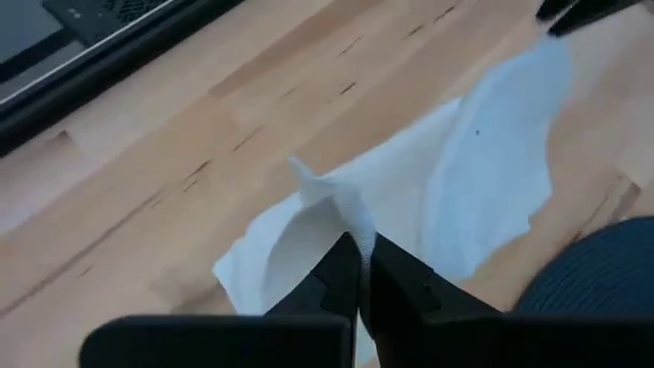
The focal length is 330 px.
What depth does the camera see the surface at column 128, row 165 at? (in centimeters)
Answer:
About 25.1 centimeters
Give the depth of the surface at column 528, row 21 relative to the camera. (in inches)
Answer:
About 12.6 inches
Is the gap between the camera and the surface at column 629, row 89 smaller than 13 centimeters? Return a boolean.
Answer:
False
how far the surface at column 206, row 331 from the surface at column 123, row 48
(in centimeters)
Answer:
About 29.8 centimeters
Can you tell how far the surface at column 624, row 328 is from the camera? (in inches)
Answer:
About 1.3 inches
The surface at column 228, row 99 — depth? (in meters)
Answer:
About 0.272 meters
